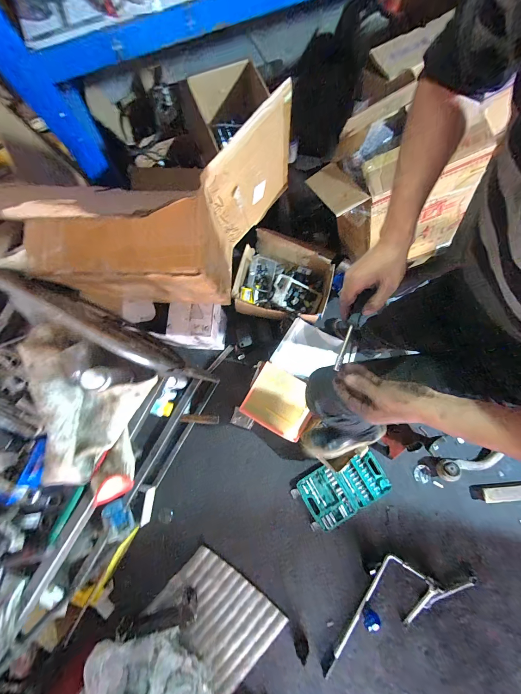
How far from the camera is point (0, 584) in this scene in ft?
1.755

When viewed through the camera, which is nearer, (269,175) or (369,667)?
(269,175)

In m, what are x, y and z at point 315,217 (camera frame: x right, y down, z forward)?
(0.297, -0.700, 1.421)

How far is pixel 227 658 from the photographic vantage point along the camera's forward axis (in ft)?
3.871

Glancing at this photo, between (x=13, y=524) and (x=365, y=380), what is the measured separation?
29.99 inches

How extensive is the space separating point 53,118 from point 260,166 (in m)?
0.638

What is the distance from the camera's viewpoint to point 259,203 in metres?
0.999

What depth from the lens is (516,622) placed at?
115.5cm

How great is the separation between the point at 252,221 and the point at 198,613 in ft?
5.695

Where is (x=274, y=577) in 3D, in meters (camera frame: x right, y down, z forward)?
(0.067, 1.091, 1.239)

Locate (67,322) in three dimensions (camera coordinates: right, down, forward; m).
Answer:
(-0.348, -0.044, 0.473)

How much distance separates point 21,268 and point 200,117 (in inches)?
45.13

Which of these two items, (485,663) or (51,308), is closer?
(51,308)

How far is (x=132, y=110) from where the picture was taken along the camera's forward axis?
135.4 cm

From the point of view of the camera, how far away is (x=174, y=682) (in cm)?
113.3

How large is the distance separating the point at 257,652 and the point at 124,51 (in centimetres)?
222.7

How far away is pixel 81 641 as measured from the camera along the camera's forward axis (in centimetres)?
107.4

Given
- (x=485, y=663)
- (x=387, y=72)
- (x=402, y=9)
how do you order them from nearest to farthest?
(x=387, y=72), (x=485, y=663), (x=402, y=9)

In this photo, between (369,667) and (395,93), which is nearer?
(395,93)

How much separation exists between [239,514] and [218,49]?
2.245 metres

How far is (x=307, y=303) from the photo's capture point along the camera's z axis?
4.384 feet

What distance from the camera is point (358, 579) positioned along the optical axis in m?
1.213

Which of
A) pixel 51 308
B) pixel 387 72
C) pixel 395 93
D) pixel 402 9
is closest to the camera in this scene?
pixel 51 308
